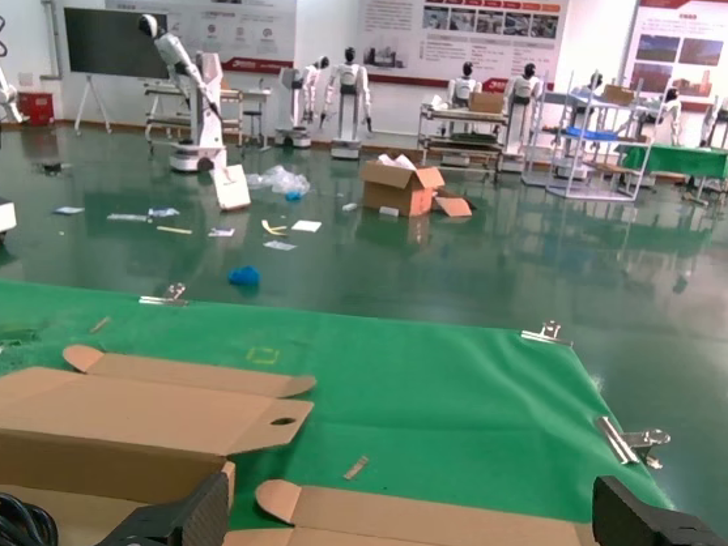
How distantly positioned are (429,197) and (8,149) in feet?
15.172

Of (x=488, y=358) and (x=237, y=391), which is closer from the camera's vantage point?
(x=237, y=391)

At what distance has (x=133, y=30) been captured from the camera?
20.855 feet

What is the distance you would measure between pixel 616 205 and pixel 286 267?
3860 millimetres

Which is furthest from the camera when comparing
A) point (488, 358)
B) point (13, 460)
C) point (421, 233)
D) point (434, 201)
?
point (434, 201)

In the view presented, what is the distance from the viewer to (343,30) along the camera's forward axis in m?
6.271

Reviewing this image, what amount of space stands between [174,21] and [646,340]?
252.61 inches

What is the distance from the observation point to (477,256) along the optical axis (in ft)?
11.603

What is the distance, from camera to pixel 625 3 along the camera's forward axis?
5.762 m

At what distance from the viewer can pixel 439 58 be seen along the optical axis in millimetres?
6257

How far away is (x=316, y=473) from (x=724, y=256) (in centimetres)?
450.4

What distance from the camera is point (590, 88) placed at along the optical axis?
5689 millimetres

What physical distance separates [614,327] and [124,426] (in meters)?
2.658

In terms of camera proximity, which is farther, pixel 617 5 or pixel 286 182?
pixel 617 5

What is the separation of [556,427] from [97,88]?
25.122 feet

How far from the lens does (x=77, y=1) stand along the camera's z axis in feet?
20.968

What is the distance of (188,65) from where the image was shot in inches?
190.77

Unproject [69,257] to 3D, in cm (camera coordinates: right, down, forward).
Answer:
(-169.7, -8.7, 299.1)

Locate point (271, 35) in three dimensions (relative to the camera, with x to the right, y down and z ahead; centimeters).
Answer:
(-115.2, -295.1, 635.2)

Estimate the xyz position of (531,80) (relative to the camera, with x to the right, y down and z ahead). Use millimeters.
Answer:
(1951, -2248, 5866)

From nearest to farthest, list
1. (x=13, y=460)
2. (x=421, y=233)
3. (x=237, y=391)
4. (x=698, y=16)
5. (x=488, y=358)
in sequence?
1. (x=13, y=460)
2. (x=237, y=391)
3. (x=488, y=358)
4. (x=421, y=233)
5. (x=698, y=16)

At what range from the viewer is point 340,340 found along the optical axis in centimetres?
72.5

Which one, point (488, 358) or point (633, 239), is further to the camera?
point (633, 239)
